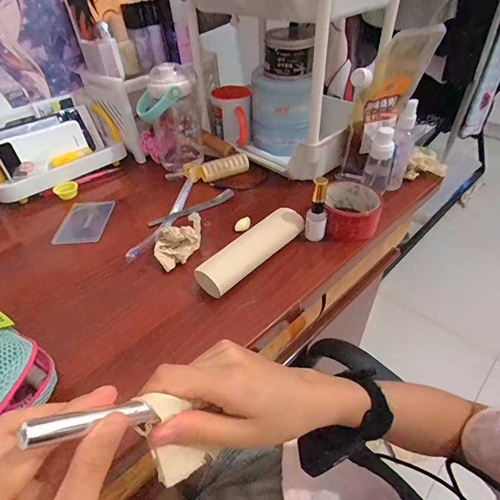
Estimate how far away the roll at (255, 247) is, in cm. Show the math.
Edge pixels: (201, 288), (296, 212)
Actual size: about 15.9 cm
Apparent size = sqrt((296 - 201)^2 + (288 - 212)^2) = 122 px
Focal length: about 350 px
Distance = focal length * actual size / apparent size = 350 * 15.9 / 122 = 45.6 cm
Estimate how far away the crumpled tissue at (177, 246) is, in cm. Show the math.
Edge pixels: (153, 255), (201, 228)
Actual size: about 7.5 cm
Apparent size = sqrt((201 - 153)^2 + (255 - 228)^2) = 55 px
Distance = focal length * actual size / apparent size = 350 * 7.5 / 55 = 47.7 cm
